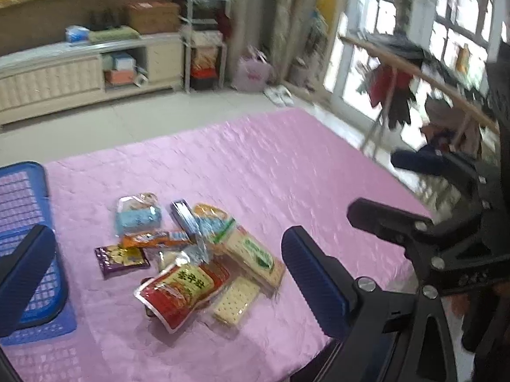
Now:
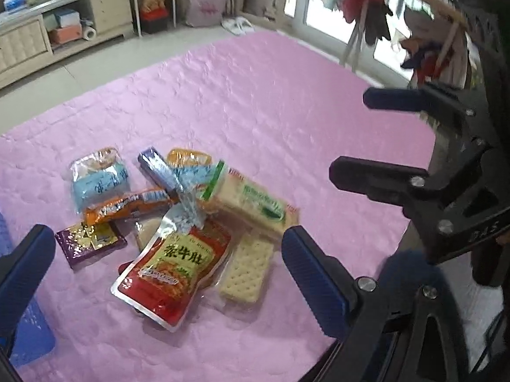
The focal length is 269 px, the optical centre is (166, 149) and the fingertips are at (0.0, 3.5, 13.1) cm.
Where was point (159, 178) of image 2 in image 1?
[184, 223]
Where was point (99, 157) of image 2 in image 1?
[141, 199]
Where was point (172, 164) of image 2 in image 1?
[196, 215]
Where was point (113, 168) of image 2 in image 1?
[150, 209]
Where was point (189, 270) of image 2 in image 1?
[193, 291]
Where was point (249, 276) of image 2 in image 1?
[235, 305]
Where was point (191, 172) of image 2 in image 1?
[209, 223]
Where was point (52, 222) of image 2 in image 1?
[93, 239]
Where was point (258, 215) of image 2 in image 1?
[252, 263]
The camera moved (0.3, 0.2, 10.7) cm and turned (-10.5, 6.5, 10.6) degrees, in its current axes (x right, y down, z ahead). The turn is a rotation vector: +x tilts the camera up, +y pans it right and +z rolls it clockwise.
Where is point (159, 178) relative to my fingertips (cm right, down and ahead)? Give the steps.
In image 1: (184, 223)
Lens distortion: small
With the camera's turn undone = (184, 223) rotated by (10.5, -6.5, -10.6) degrees = (162, 170)
Shift in y = 170 − 178 = -8 px, too small to triangulate
Estimated depth ≈ 34.3 cm
Right of the camera = (x − centre x) × depth / focal length = (159 − 166) × 34.3 / 269 = -0.9 cm
Down from the camera = (y − centre y) × depth / focal length = (178 − 149) × 34.3 / 269 = 3.7 cm
From the fingertips = (right, down, depth) − fingertips = (-0.9, 3.7, 34.3) − (0.0, 3.5, 13.1) = (-0.9, 0.2, 21.2) cm
Between the fingers? no
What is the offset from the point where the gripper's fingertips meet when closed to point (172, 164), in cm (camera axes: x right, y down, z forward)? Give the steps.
In image 1: (196, 215)
Lens distortion: small
With the camera's turn undone = (196, 215) rotated by (10.5, -6.5, -10.6) degrees = (172, 161)
Shift in y = 161 − 164 = -3 px, too small to triangulate
Estimated depth ≈ 35.8 cm
Right of the camera = (x − centre x) × depth / focal length = (172 − 166) × 35.8 / 269 = 0.8 cm
Down from the camera = (y − centre y) × depth / focal length = (164 − 149) × 35.8 / 269 = 2.0 cm
From the fingertips = (right, down, depth) − fingertips = (0.8, 2.0, 35.8) − (0.0, 3.5, 13.1) = (0.8, -1.5, 22.7) cm
Between the fingers? no
